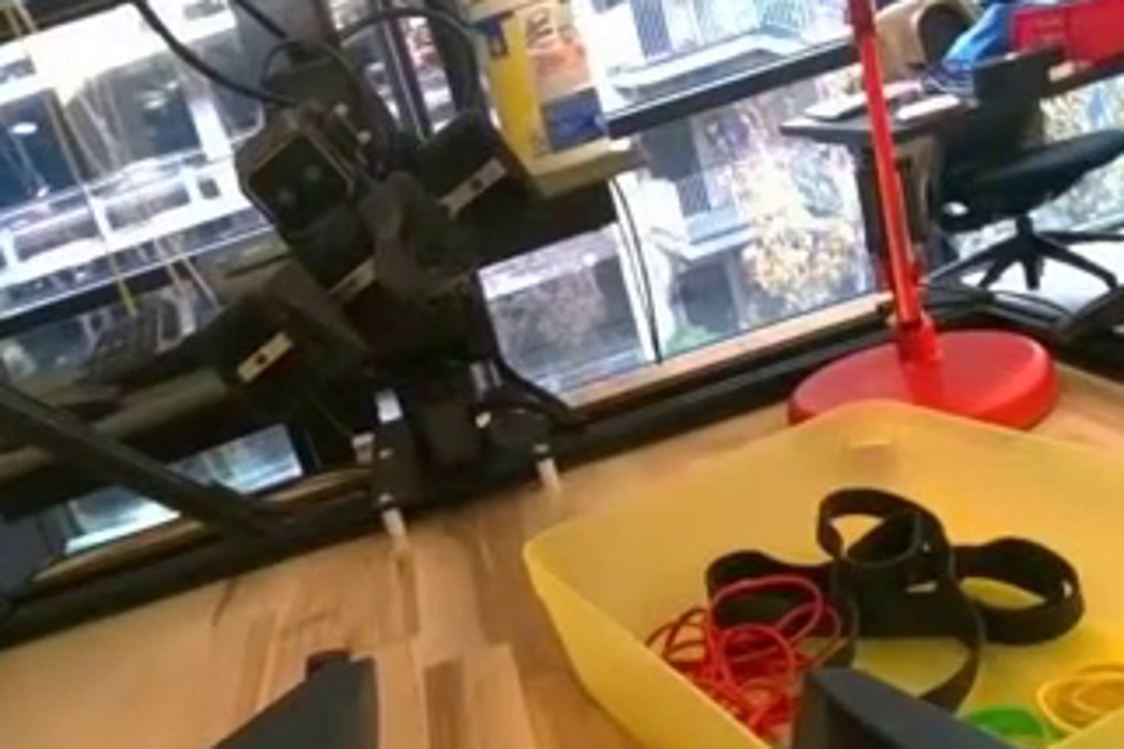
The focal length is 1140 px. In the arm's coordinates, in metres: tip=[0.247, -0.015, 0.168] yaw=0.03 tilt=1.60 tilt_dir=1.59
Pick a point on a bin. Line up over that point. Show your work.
Bin: at (996, 659)
Spot straight below the gripper: below the image
Offset right in the image ≈ 0.123 m
Offset up in the image ≈ 0.277 m
Image right, in the arm's axes = (cos(yaw), sin(yaw)) = (cos(0.03), sin(0.03)) = (1.000, 0.030)
Image up, in the arm's axes = (-sin(yaw), cos(yaw)) = (-0.030, 1.000)
Move = offset right * image right + offset up * image up = 0.123 * (1.000, 0.030) + 0.277 * (-0.030, 1.000) = (0.115, 0.281) m
Goal = tip + move = (0.247, -0.015) + (0.115, 0.281) = (0.362, 0.266) m
Distance to move = sqrt(0.115^2 + 0.281^2) = 0.304 m
Lined up already (within 0.02 m)? 0.304 >= 0.02, so no
